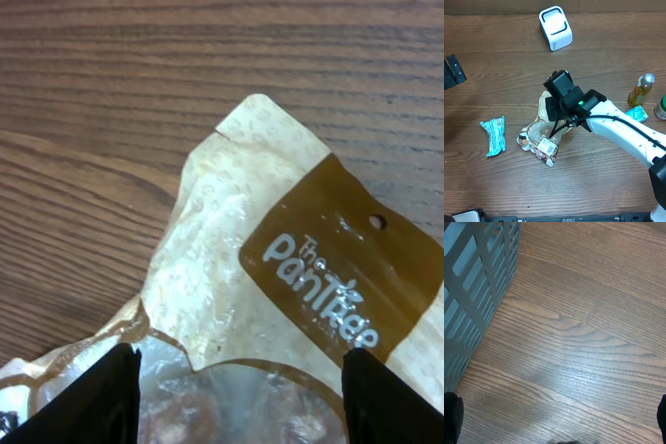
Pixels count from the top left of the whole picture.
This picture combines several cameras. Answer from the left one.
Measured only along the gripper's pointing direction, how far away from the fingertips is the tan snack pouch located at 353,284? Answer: 53 millimetres
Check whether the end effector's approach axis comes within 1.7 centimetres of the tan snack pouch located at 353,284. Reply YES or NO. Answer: NO
